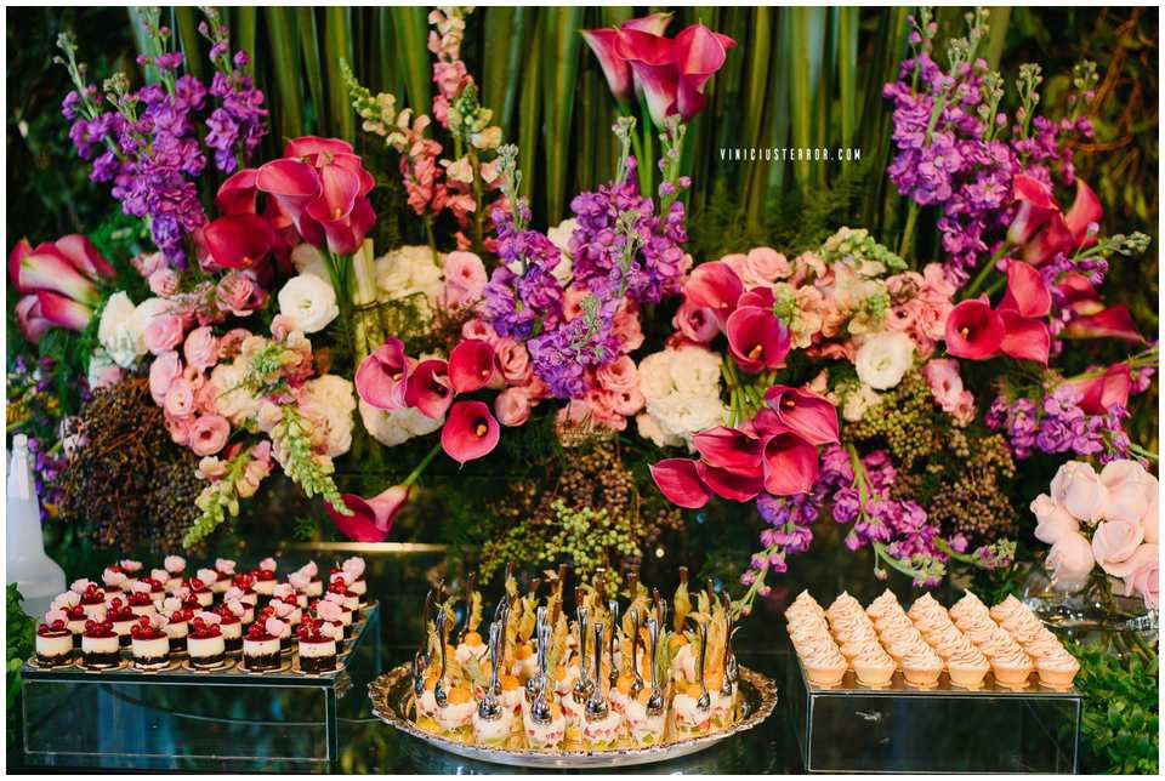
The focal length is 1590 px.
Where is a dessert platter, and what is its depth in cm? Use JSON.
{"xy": [573, 676], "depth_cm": 161.0}
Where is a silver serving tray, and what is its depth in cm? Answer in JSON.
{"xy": [401, 708], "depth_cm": 165.2}
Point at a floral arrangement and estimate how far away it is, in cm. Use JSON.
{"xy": [620, 314], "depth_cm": 164.7}
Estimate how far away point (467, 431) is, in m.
1.66
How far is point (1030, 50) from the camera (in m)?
1.86
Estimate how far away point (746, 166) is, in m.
1.78
